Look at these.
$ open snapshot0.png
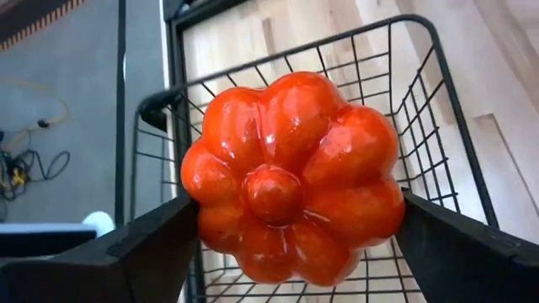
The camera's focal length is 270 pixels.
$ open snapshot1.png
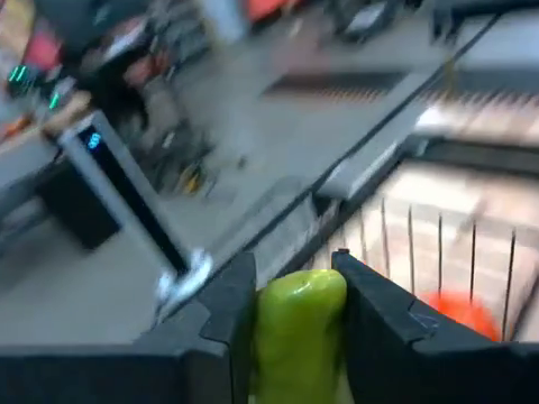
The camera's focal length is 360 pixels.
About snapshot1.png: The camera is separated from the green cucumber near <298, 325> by 0.079 m.
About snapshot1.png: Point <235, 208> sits 2.368 m from the camera.
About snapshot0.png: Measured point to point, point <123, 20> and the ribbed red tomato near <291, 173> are 2.449 m apart.
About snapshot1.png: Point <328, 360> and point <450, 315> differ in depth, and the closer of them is point <328, 360>.
